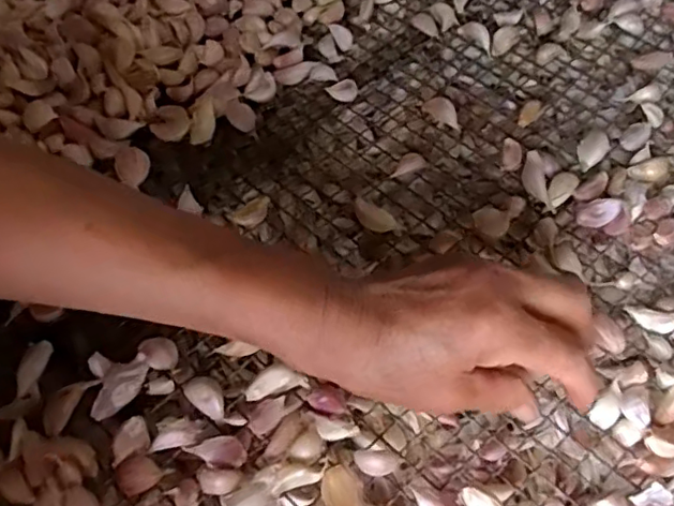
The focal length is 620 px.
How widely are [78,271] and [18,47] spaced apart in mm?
254

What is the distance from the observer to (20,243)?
251 millimetres

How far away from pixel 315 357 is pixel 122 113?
0.806ft

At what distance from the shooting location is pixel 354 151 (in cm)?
43.4

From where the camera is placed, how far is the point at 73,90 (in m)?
0.43

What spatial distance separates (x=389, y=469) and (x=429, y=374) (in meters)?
0.07

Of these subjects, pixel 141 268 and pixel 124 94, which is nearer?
pixel 141 268

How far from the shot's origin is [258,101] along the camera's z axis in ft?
1.46

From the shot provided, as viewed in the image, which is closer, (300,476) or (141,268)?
(141,268)

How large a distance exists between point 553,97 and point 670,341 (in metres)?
0.19

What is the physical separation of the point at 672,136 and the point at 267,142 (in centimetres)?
28.1

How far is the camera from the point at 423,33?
473mm

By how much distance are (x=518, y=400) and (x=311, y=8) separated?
1.135ft

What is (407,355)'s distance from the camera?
0.27m

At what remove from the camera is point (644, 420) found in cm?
30.7

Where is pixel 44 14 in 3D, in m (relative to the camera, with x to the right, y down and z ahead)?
(-0.209, -0.171, 0.460)

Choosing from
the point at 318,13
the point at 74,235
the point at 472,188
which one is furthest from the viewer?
the point at 318,13

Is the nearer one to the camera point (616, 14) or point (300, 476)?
point (300, 476)

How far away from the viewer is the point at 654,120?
1.343 feet

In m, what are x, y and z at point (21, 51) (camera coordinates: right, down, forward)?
(-0.213, -0.136, 0.435)

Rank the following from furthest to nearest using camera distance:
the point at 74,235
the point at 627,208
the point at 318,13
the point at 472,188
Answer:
the point at 318,13 > the point at 472,188 > the point at 627,208 > the point at 74,235

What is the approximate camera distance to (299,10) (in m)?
0.49

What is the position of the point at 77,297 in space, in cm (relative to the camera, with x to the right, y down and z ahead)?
(-11.1, 1.9, 27.5)
